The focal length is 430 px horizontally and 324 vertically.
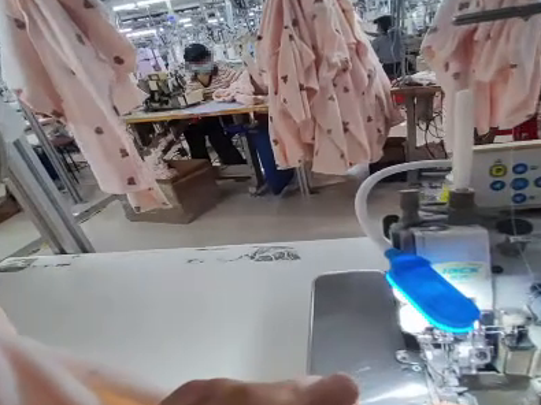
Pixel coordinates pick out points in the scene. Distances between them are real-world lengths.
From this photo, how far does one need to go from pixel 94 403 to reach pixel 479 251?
0.816ft

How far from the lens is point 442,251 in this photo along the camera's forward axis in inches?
10.53

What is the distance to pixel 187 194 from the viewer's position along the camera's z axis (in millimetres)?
2343

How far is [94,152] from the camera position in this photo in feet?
4.65

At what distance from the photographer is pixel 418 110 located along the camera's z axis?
2.29 m

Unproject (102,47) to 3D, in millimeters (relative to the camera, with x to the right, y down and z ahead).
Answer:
(-490, -604, 1273)

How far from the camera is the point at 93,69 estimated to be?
1.24 metres

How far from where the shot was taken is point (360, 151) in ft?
6.80

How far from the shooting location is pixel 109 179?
149.6cm

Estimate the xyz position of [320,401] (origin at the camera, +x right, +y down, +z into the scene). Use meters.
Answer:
(0.021, 0.110, 0.175)

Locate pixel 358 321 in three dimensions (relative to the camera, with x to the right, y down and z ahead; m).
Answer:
(0.077, 0.138, 0.369)

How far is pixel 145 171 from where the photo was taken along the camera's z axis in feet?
5.02

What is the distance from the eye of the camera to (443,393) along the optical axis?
0.28 meters
